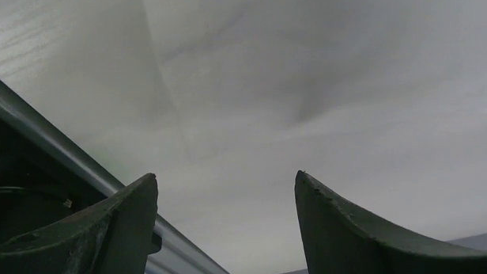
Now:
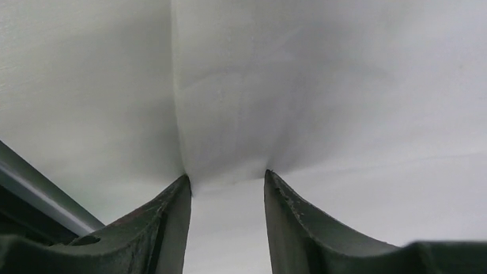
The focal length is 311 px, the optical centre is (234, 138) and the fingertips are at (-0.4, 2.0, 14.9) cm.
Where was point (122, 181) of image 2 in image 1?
[135, 143]
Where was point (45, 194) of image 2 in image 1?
[72, 154]
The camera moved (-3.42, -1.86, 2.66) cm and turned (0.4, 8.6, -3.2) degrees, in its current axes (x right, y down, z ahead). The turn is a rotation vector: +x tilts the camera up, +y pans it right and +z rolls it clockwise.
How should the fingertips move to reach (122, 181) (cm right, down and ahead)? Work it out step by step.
In image 1: (135, 143)
Lens distortion: small
Corrected for the turn = (135, 143) rotated by (-0.4, -8.6, 3.2) degrees = (80, 138)
Shift in y = 138 - 181 = -43 px
Pixels from centre = 138 - 138 = 0 px
Depth = (focal length * move down - pixels from centre * move ahead) / shift = (311 * (-1.86) - 0 * 2.66) / (-43) = (-578.46 - 0) / (-43) = -578.46 / (-43) = 13.5 cm
Right of the camera = (x - centre x) * depth / focal length = (122 - 234) * 13.5 / 311 = -4.9 cm
Down from the camera = (y - centre y) * depth / focal length = (181 - 138) * 13.5 / 311 = 1.9 cm
Offset = (right, down, depth) - fingertips = (-4.9, 1.9, 13.5) - (-0.4, 2.0, 14.9) = (-4.5, -0.1, -1.4) cm
Would closing now pinch that exact spot? maybe
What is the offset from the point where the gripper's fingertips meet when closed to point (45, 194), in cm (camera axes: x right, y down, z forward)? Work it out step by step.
In image 1: (72, 154)
Lens distortion: small
Corrected for the turn = (72, 154) rotated by (-0.4, -8.6, 3.2) degrees = (6, 147)
Shift in y = 147 - 194 = -47 px
Pixels from centre = 147 - 138 = 9 px
Depth = (focal length * move down - pixels from centre * move ahead) / shift = (311 * (-1.86) - 9 * 2.66) / (-47) = (-578.46 - 23.94) / (-47) = -602.4 / (-47) = 12.8 cm
Right of the camera = (x - centre x) * depth / focal length = (45 - 234) * 12.8 / 311 = -7.8 cm
Down from the camera = (y - centre y) * depth / focal length = (194 - 138) * 12.8 / 311 = 2.3 cm
Offset = (right, down, depth) - fingertips = (-7.8, 2.3, 12.8) - (-0.4, 2.0, 14.9) = (-7.4, 0.3, -2.1) cm
Would closing now pinch that exact spot? no
